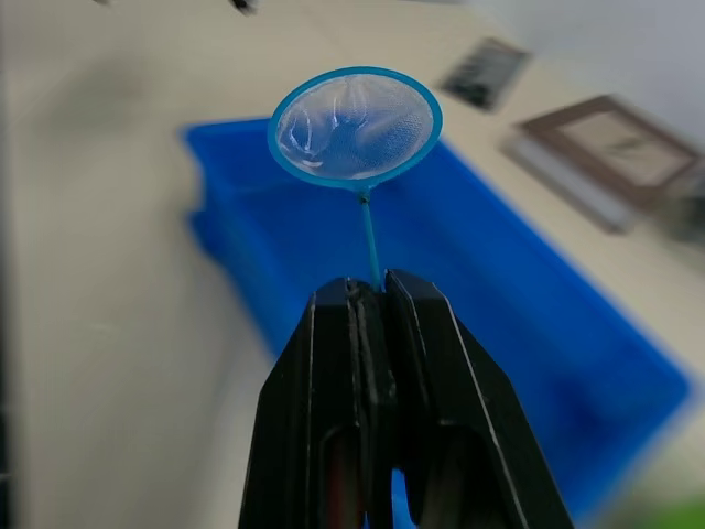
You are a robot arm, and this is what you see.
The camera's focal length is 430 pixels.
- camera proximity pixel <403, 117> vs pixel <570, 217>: Pixel <403, 117>
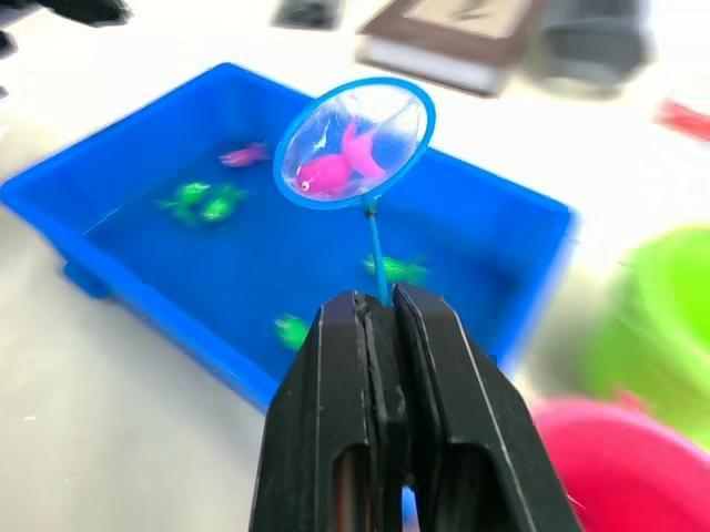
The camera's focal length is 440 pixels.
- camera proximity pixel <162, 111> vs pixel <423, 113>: Pixel <423, 113>
